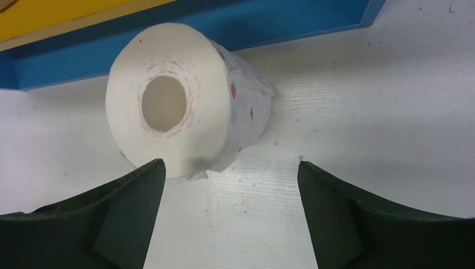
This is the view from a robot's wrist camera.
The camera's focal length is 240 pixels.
Question: How far would my fingertips travel in a straight line to get to the roll @ (189, 96)? Give it in centimetres.
Answer: 5.5 centimetres

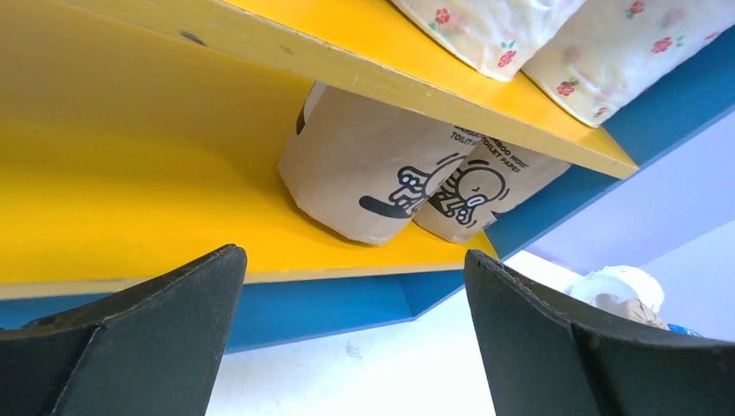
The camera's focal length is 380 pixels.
Question: How far would my fingertips travel in a straight line to get to the tan paper-wrapped roll @ (371, 155)? Give it in centimetres.
Answer: 7.0 centimetres

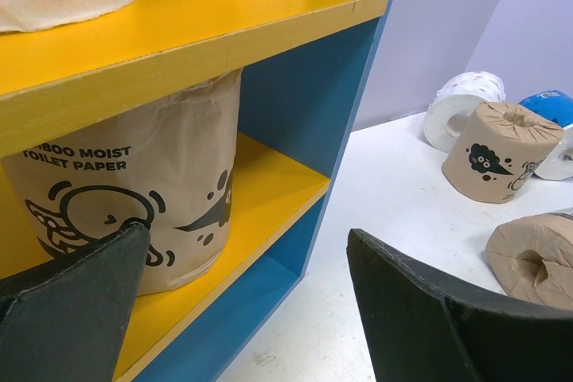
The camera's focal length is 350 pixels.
Question: How far would my fingertips travel in a straight line to get to the tan paper towel roll @ (508, 138)? Give it in centimetres.
Answer: 43.6 centimetres

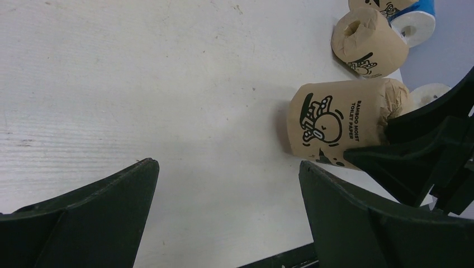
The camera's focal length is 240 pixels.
Question: How far would my fingertips travel in a straight line to get to the tan paper towel roll @ (369, 47)? Give it in centimetres.
Answer: 42.1 centimetres

